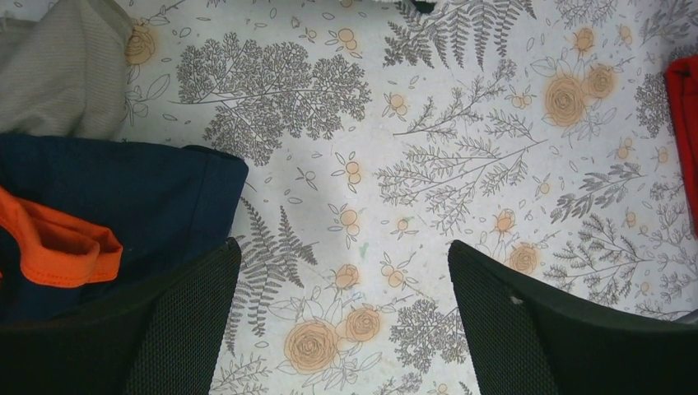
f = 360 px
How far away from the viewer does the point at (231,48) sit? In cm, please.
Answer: ~23.8 cm
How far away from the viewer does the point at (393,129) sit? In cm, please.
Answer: ~26.7 cm
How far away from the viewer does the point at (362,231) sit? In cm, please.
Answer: ~26.5 cm
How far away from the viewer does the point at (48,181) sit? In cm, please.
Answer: ~18.3 cm
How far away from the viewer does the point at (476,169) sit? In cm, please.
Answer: ~28.4 cm
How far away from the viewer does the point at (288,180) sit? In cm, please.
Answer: ~25.1 cm
